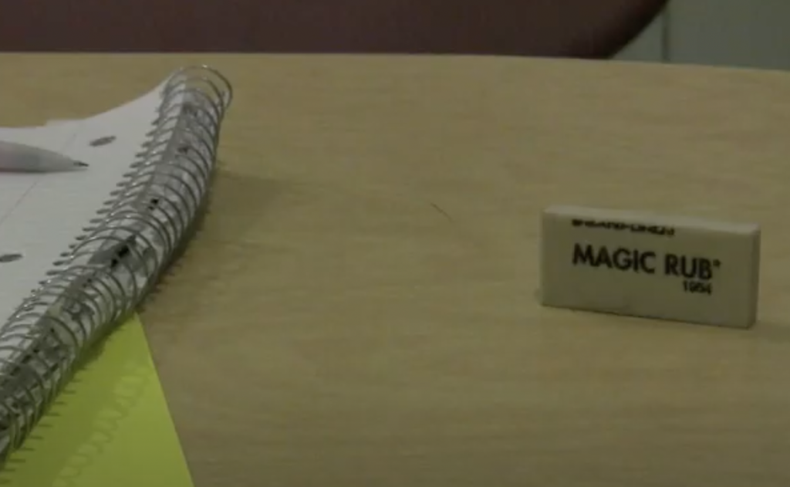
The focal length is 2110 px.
At its longest, the rectangular eraser block measures roughly 56 millimetres.
From the viewpoint of this photo, the rectangular eraser block is 536 millimetres away.
